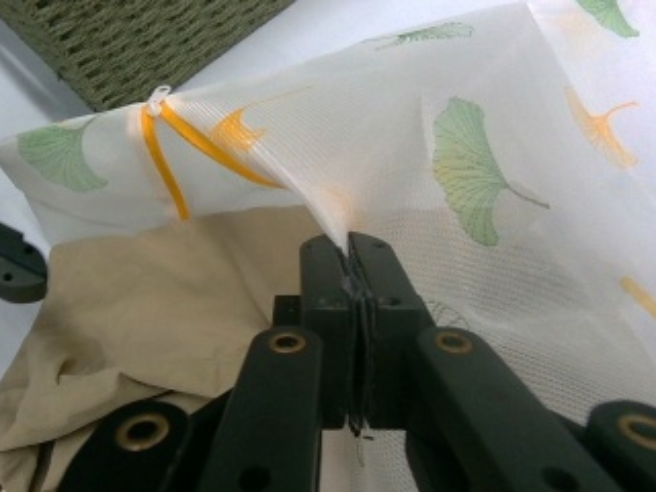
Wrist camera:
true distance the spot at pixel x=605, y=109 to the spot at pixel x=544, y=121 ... 4.8 centimetres
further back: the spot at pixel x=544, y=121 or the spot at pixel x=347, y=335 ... the spot at pixel x=544, y=121
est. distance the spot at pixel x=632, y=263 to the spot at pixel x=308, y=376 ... 24.0 centimetres
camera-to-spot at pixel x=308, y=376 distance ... 6.6 centimetres
